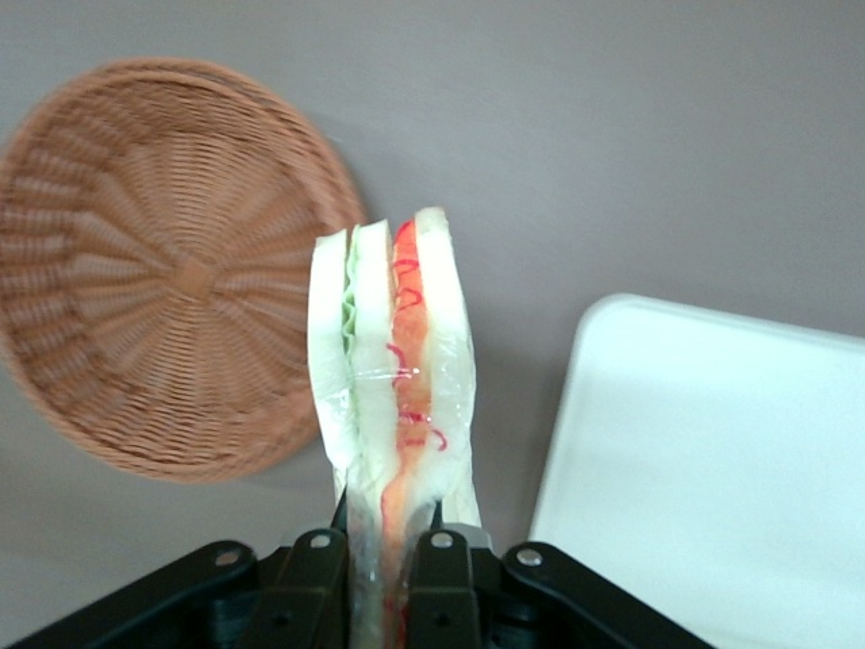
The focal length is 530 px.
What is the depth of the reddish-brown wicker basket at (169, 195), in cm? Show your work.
Real size ≈ 29.0 cm
Opposite edges: (121, 467), (210, 64)
Size in pixels = √((210 - 121)² + (467 - 64)²) = 413 px
Distance from the camera = focal length × real size / size in pixels = 530 × 29.0 / 413 = 37.2 cm
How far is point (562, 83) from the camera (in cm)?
37.1
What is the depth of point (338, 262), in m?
0.154
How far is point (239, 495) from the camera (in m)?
0.438
